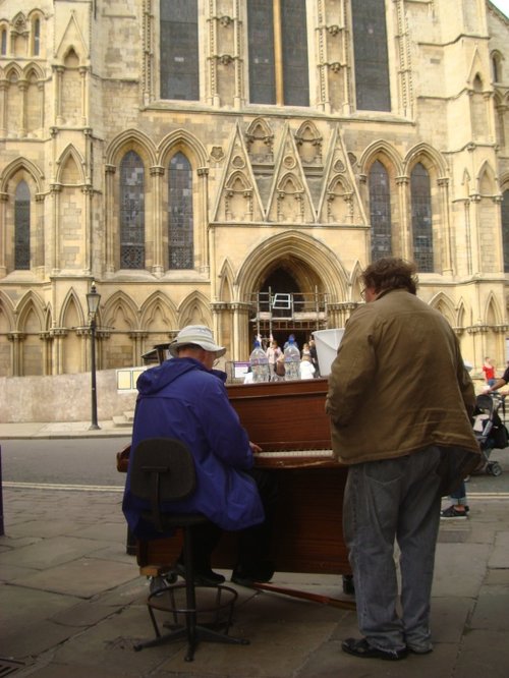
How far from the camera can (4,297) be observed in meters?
23.1

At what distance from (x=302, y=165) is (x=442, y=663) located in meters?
23.1

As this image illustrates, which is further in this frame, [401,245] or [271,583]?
[401,245]

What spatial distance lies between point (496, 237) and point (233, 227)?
32.4 feet

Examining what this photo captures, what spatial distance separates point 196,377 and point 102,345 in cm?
1987

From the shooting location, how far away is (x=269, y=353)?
1797 cm

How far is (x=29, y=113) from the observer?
79.2ft

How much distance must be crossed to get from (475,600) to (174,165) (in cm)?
2259

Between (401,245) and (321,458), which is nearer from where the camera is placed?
(321,458)

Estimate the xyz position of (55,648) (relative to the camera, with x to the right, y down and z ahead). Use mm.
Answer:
(-992, 1545, 3383)

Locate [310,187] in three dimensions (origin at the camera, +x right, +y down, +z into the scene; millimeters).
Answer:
(2023, -5413, 24297)

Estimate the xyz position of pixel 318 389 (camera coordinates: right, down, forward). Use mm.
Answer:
(364, 288, 3883)

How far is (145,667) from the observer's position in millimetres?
3137

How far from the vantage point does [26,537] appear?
19.7 feet

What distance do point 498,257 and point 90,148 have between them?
15.1 meters

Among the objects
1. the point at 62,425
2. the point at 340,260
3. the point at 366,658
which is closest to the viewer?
the point at 366,658

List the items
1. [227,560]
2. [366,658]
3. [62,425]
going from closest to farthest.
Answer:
[366,658] → [227,560] → [62,425]

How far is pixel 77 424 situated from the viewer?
18969mm

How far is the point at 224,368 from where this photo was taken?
790 inches

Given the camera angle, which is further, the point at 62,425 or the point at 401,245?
the point at 401,245

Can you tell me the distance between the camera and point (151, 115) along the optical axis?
24312 millimetres

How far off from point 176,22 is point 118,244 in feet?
28.5

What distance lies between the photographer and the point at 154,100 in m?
24.5
